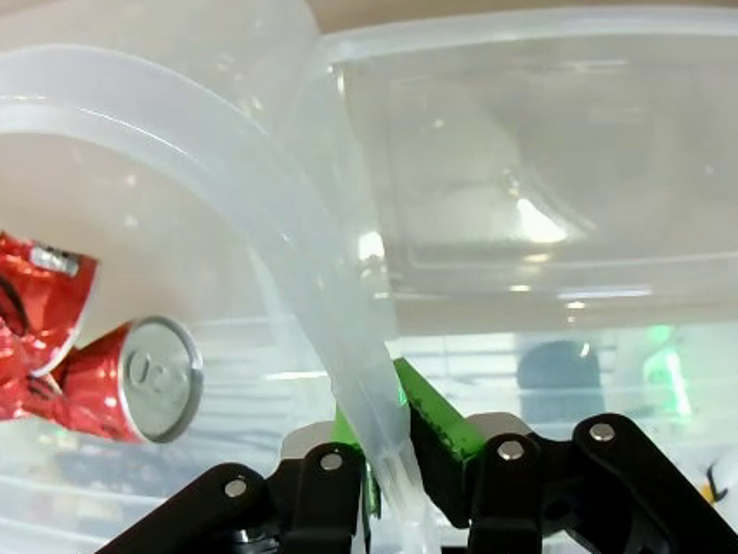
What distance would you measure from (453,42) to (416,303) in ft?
0.529

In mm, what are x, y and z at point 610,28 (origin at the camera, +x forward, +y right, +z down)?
(272, 117, -119)

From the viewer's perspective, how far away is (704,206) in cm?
31.8

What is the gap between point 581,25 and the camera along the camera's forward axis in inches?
10.77

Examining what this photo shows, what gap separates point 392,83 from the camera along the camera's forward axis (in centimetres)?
30.4

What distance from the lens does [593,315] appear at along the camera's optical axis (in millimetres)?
372

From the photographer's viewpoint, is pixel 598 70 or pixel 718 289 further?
pixel 718 289

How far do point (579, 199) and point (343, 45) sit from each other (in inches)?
5.88

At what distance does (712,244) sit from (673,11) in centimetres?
14.1

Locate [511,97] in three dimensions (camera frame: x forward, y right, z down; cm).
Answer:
(30.0, 7.2, -8.9)

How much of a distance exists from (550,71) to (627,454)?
0.763 feet

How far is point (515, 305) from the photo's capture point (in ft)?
1.228

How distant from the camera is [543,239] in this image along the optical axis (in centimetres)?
34.5

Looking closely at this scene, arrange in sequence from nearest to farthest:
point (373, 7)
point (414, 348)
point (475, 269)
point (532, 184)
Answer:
point (373, 7) < point (532, 184) < point (475, 269) < point (414, 348)

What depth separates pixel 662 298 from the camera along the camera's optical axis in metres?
0.358

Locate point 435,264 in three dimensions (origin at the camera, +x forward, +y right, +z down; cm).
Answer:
(36.4, 3.9, -0.7)

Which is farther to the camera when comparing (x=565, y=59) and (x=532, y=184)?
(x=532, y=184)

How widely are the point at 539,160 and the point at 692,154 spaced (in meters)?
0.085

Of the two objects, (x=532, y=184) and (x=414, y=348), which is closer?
(x=532, y=184)

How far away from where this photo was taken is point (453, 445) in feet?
0.380

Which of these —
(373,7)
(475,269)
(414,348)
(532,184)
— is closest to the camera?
(373,7)

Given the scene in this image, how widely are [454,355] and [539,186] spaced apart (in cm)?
13.1

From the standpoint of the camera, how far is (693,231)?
328 mm
